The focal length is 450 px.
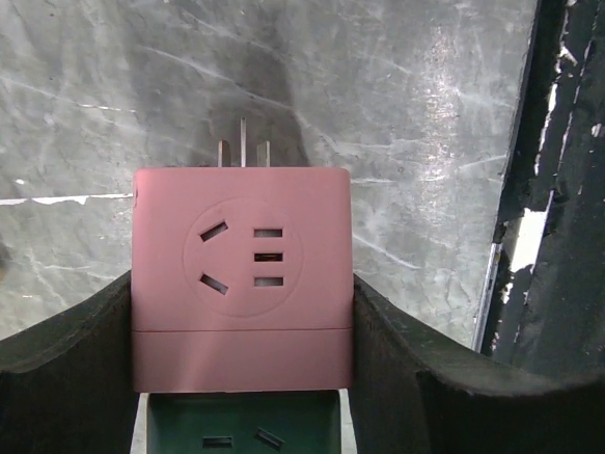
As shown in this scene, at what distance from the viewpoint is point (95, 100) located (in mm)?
160

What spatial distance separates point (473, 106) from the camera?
0.166 meters

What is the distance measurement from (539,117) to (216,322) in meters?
0.137

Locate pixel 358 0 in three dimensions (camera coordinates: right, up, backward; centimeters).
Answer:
(1.8, 7.5, -14.9)

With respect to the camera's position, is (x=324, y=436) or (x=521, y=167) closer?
(x=324, y=436)

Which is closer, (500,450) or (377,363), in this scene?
(500,450)

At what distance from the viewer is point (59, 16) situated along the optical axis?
0.480 feet

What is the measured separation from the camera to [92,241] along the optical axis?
18.7 centimetres

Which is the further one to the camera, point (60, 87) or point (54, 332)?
point (60, 87)

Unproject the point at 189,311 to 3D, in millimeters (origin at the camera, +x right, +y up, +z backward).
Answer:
(-29, -21, -112)

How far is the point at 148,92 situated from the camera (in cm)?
16.0

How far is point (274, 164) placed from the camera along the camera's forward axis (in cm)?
17.4

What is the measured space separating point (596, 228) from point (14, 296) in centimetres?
25.7

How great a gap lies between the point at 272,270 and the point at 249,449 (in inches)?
1.92

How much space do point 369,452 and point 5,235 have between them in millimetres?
172

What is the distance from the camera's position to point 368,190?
0.592 feet

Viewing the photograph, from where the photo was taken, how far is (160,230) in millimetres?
114

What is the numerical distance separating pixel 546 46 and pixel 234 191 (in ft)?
0.395

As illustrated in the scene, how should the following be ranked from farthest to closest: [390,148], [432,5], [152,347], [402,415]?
[390,148] > [432,5] > [152,347] > [402,415]

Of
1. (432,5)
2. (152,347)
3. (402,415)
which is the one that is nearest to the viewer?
(402,415)

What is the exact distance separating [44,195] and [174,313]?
0.105m

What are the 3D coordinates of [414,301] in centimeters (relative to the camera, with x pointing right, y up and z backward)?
(5.0, -3.4, -20.7)

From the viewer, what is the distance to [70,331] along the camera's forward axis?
0.285ft
